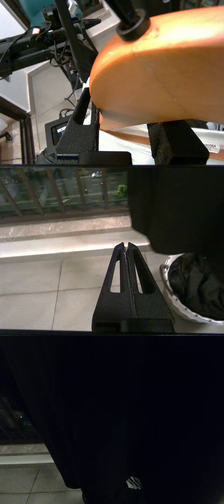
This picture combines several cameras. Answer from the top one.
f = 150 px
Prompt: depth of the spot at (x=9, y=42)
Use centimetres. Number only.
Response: 48

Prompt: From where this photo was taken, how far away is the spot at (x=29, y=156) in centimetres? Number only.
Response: 118

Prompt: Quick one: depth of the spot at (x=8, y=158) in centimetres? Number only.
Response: 120

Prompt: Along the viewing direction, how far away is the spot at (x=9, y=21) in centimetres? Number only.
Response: 136

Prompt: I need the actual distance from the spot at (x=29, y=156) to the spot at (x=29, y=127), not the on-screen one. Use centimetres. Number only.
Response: 26

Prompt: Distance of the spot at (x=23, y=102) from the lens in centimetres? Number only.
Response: 138

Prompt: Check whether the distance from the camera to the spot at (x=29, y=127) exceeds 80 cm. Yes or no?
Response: Yes

